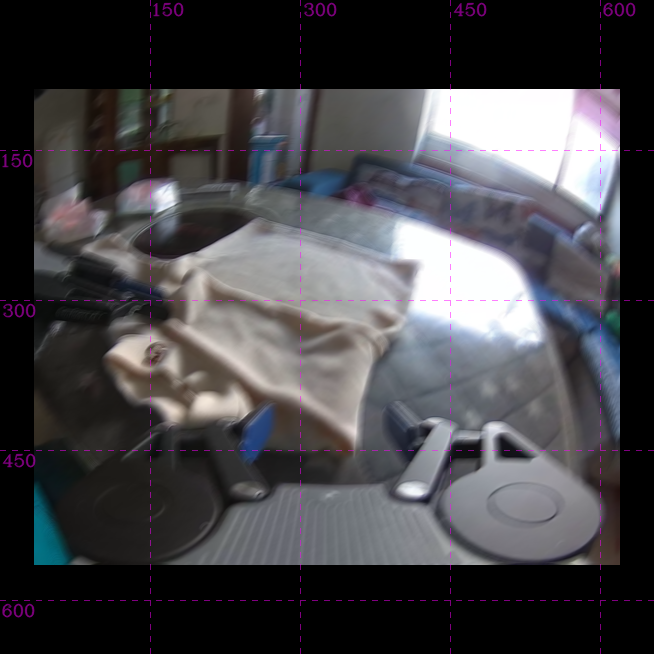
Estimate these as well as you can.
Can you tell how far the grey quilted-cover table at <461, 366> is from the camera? 249 mm
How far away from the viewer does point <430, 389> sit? 222 mm
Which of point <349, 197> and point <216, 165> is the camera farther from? point <216, 165>
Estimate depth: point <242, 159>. 2203 mm
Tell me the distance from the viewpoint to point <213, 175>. 2200 mm
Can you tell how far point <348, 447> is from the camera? 159 mm
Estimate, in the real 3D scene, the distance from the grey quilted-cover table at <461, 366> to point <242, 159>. 2706 mm
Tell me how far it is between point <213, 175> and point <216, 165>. 115 mm
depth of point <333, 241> 409 mm
